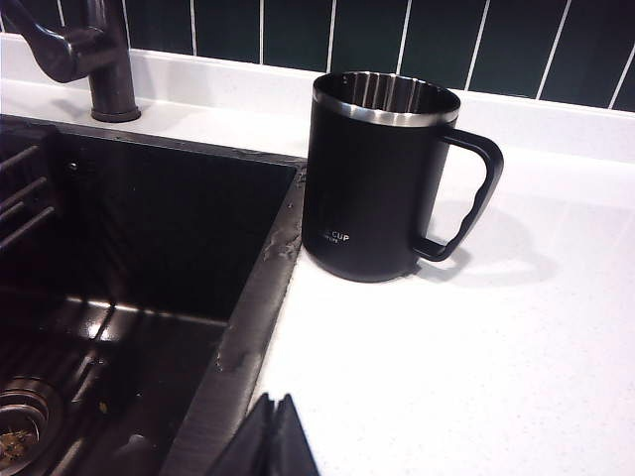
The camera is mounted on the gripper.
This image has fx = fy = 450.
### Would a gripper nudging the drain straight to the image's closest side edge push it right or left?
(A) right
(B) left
B

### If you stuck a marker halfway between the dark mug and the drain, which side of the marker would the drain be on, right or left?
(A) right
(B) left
B

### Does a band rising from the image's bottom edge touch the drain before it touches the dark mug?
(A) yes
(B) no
A

